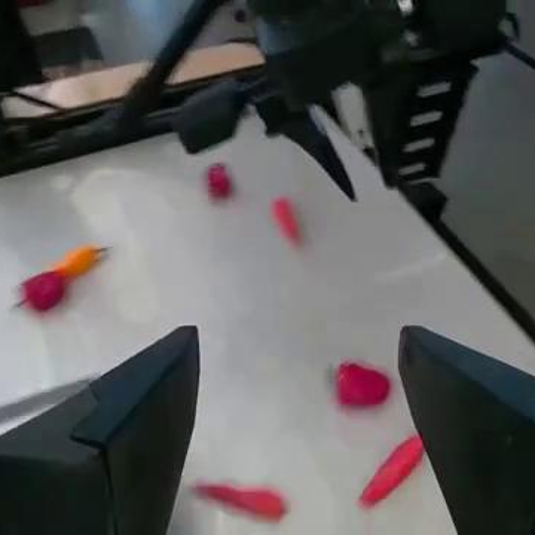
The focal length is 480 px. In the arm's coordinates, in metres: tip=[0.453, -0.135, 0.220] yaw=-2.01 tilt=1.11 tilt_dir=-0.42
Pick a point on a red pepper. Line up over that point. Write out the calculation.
Red pepper: at (257, 500)
Spot straight below the gripper: below the picture
Gap right in the picture ≈ -0.019 m
Gap up in the picture ≈ 0.038 m
Picture right, in the arm's axes = (cos(yaw), sin(yaw)) = (cos(-2.01), sin(-2.01)) = (-0.425, -0.905)
Picture up, in the arm's axes = (-sin(yaw), cos(yaw)) = (0.905, -0.425)
Move = gap right * picture right + gap up * picture up = -0.019 * (-0.425, -0.905) + 0.038 * (0.905, -0.425) = (0.042, 0.001) m
New position = tip + move = (0.453, -0.135) + (0.042, 0.001) = (0.495, -0.134) m
Length of the move = sqrt(0.042^2 + 0.001^2) = 0.042 m
Already lined up (within 0.02 m)? 0.042 >= 0.02, so no
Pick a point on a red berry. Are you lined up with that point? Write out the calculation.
Red berry: at (45, 287)
Spot straight below the gripper: below the picture
Gap right in the picture ≈ -0.185 m
Gap up in the picture ≈ 0.190 m
Picture right, in the arm's axes = (cos(yaw), sin(yaw)) = (cos(-2.01), sin(-2.01)) = (-0.425, -0.905)
Picture up, in the arm's axes = (-sin(yaw), cos(yaw)) = (0.905, -0.425)
Move = gap right * picture right + gap up * picture up = -0.185 * (-0.425, -0.905) + 0.190 * (0.905, -0.425) = (0.251, 0.087) m
New position = tip + move = (0.453, -0.135) + (0.251, 0.087) = (0.704, -0.048) m
Length of the move = sqrt(0.251^2 + 0.087^2) = 0.266 m
Lined up (within 0.02 m)? 0.266 >= 0.02, so no
